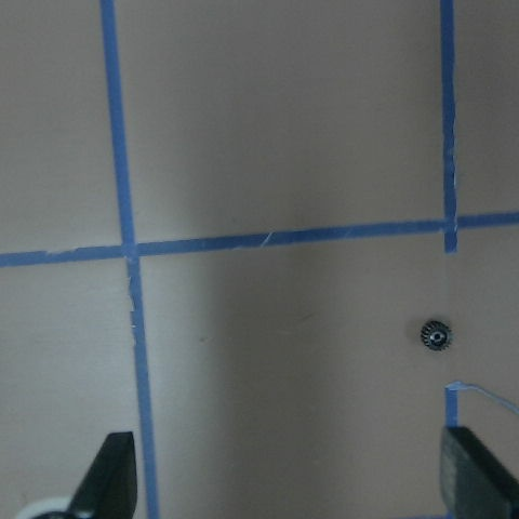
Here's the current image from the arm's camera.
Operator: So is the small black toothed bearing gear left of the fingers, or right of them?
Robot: right
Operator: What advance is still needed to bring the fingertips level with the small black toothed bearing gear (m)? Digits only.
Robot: 0.226
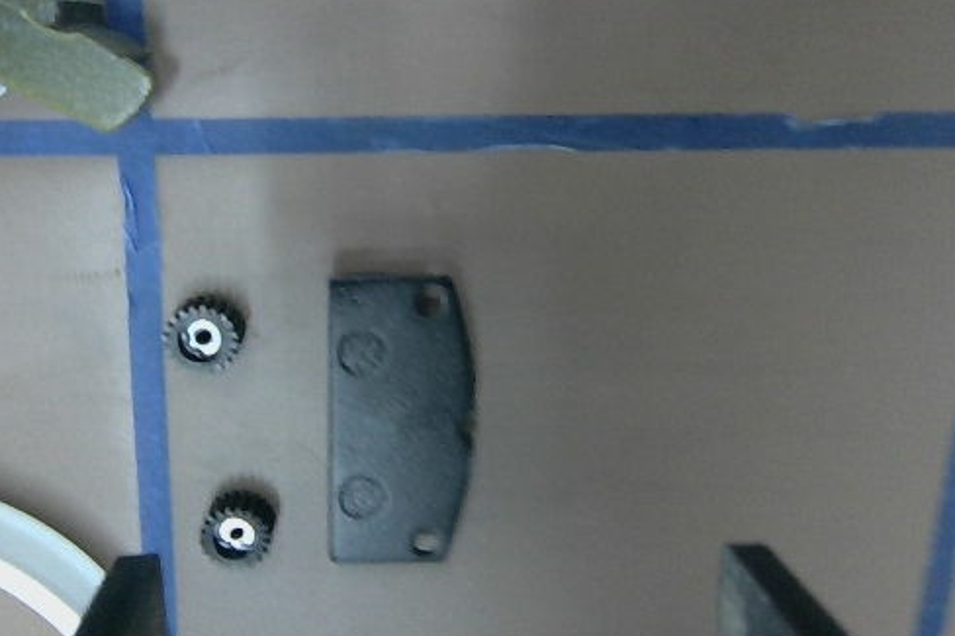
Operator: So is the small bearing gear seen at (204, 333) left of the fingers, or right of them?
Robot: left
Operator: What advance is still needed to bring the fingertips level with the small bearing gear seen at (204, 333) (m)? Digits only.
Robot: 0.101
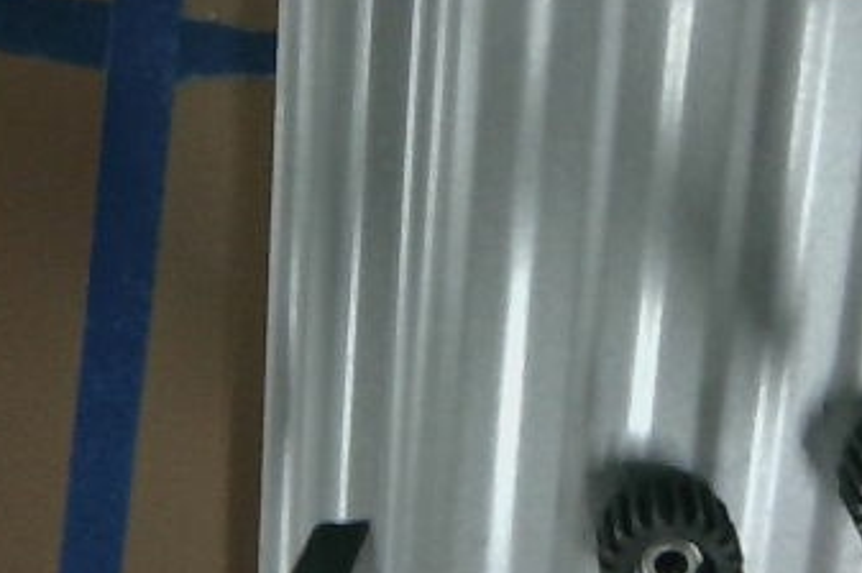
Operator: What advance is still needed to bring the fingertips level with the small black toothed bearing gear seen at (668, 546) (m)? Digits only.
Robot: 0.017
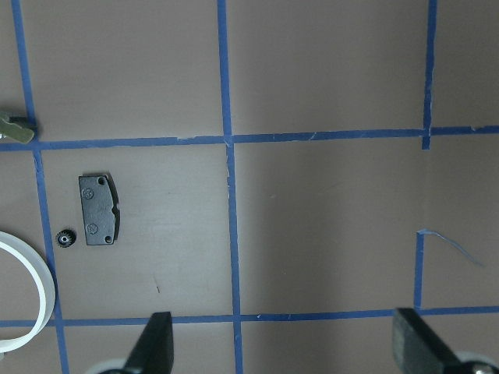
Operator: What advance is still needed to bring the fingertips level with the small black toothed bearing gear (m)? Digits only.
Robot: 0.296
